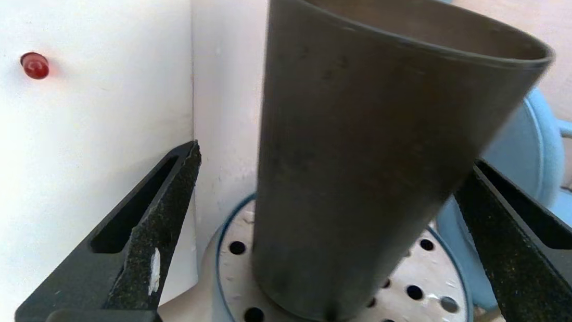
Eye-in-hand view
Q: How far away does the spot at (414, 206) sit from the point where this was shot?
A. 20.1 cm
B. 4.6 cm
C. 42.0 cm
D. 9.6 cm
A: D. 9.6 cm
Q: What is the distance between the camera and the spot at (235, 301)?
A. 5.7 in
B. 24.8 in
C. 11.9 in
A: A. 5.7 in
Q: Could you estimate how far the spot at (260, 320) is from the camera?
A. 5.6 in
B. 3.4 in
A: A. 5.6 in
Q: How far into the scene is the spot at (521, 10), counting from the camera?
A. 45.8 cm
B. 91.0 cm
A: B. 91.0 cm
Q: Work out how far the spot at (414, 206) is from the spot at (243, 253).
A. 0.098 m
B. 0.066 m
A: A. 0.098 m
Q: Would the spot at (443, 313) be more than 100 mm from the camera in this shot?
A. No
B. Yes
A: B. Yes
